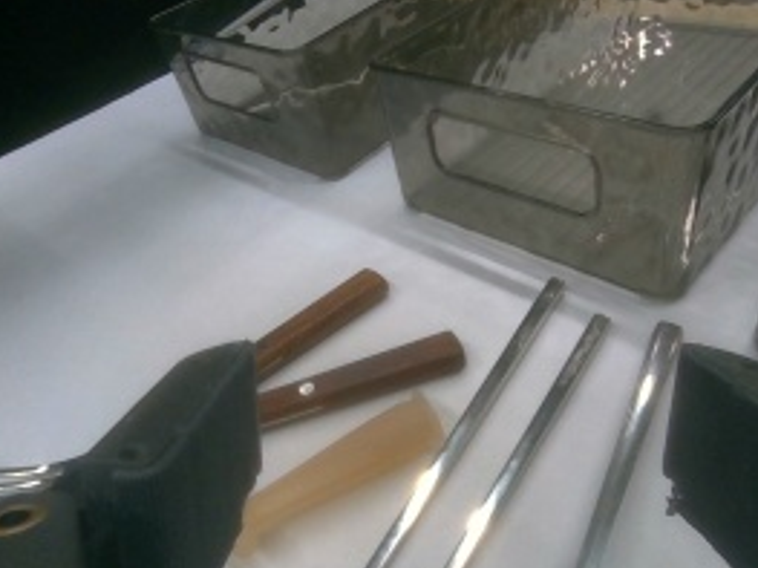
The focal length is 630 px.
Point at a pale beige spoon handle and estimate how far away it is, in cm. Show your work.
Pixel: (399, 433)
Edges: (319, 454), (341, 494)
Size in the image = sqrt((341 - 319)^2 + (494 - 454)^2) = 46 px
True size ≈ 1.6 cm
Depth = focal length * true size / size in the image = 630 * 1.6 / 46 = 21.9 cm
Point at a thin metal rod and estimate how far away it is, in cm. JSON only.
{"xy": [468, 425], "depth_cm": 22.5}
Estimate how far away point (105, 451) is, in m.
0.067
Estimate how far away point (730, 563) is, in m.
0.085
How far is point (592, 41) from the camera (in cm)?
40.4
